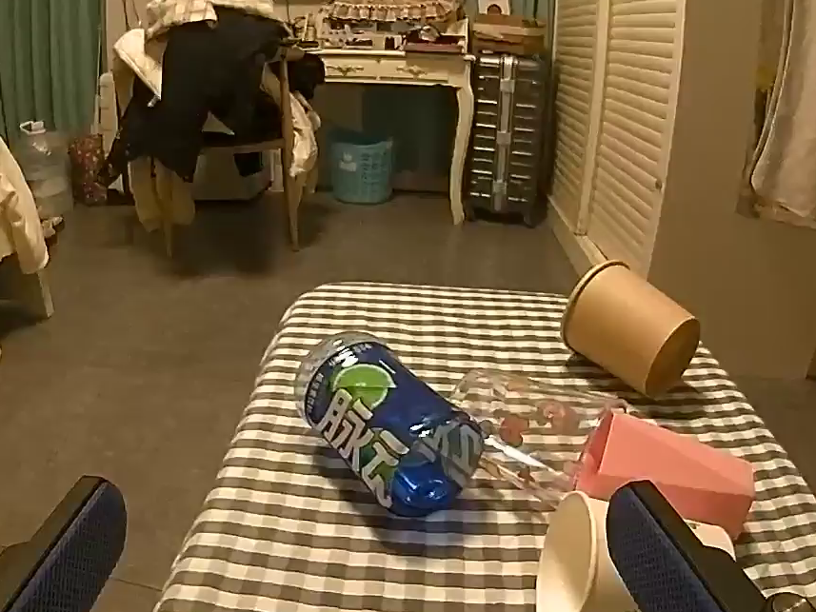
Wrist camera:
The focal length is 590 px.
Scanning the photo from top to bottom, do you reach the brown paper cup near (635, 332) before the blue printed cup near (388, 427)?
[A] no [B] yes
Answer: [B]
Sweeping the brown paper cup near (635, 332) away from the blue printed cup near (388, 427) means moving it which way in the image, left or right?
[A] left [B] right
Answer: [B]
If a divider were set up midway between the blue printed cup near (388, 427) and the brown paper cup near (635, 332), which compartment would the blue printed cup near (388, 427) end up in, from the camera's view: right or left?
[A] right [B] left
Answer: [B]
